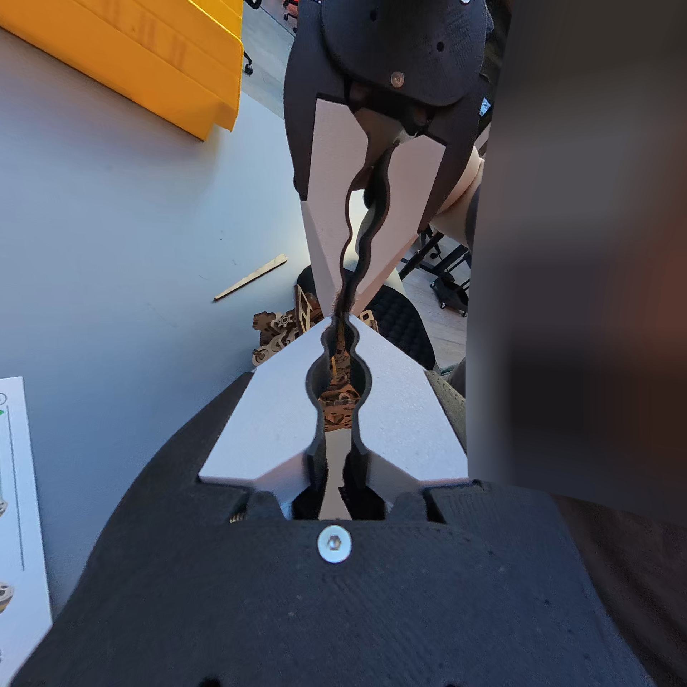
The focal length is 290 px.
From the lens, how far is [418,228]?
5.73 inches

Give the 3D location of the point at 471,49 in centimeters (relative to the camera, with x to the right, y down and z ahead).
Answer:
(5.6, -12.8, 12.6)

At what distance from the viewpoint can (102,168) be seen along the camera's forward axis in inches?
8.79

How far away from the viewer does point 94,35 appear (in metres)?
0.240

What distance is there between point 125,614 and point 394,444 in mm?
56

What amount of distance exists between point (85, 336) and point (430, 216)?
19.7cm

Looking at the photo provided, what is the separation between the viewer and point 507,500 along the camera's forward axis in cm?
6.0

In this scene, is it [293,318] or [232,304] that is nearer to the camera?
[293,318]

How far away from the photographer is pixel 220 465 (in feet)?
0.221

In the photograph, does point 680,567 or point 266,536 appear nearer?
point 266,536

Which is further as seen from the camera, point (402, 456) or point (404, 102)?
point (404, 102)

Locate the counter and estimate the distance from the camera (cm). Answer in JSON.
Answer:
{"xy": [111, 223], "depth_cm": 20.5}

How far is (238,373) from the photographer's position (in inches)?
8.05

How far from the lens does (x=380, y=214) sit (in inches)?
5.65

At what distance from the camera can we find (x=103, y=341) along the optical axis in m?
0.164

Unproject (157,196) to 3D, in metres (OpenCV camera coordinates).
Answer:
(-0.157, -0.124, 0.243)

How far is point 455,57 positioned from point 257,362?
179 mm

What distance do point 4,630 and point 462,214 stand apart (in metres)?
0.431
